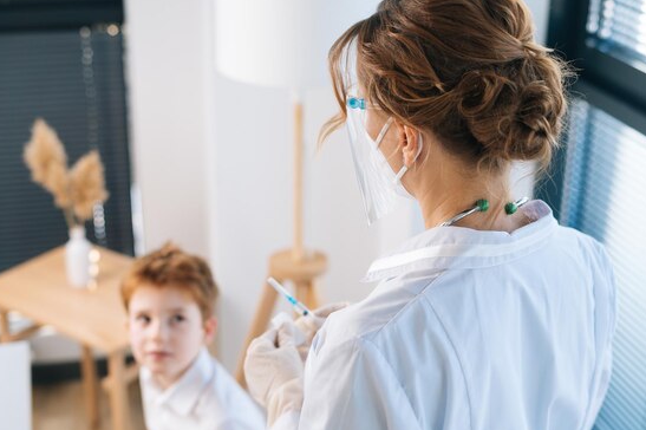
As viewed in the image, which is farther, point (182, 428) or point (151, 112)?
point (151, 112)

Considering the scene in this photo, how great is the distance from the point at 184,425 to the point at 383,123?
0.97 meters

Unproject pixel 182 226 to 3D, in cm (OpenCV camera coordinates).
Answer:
(-46, 4, 314)

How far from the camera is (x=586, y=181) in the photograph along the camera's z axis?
211 cm

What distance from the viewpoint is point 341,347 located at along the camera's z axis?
1.12 metres

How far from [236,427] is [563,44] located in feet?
3.59

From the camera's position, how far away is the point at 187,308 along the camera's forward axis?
1991 mm

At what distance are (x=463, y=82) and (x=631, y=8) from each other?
93 centimetres

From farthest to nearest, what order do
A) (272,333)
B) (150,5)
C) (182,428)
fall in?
(150,5)
(182,428)
(272,333)

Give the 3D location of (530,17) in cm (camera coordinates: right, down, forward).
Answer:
(26, -25, 120)

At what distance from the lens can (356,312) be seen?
1.13m

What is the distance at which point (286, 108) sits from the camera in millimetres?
2802

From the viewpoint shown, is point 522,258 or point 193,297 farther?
point 193,297

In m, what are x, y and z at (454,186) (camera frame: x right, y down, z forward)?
(0.16, -0.04, 1.19)

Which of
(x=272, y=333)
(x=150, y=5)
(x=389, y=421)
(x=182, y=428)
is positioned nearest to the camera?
(x=389, y=421)

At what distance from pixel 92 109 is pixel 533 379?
2.20m

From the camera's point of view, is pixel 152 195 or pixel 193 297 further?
pixel 152 195

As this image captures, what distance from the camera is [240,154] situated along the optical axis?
2.83 m

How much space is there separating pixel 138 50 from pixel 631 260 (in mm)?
1645

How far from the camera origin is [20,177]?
10.3 ft

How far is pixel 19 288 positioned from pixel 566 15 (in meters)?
1.76

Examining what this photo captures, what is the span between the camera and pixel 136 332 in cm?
199

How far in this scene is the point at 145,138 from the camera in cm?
302
